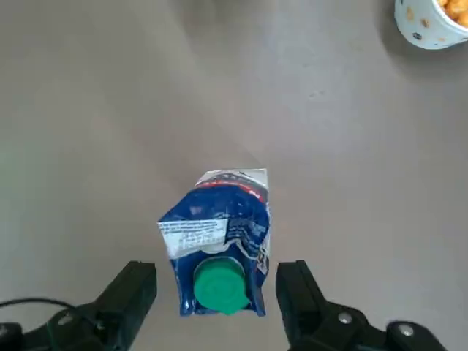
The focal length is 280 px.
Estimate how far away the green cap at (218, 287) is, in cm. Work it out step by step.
Real size ≈ 3.0 cm
Edges: (194, 292), (244, 282)
Apparent size = √((244 − 194)² + (292 − 282)²) = 51 px
Depth = focal length × real size ÷ apparent size = 280 × 3.0 ÷ 51 = 16.5 cm
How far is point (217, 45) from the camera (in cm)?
32.8
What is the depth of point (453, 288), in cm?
35.3
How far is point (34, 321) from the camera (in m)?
0.384
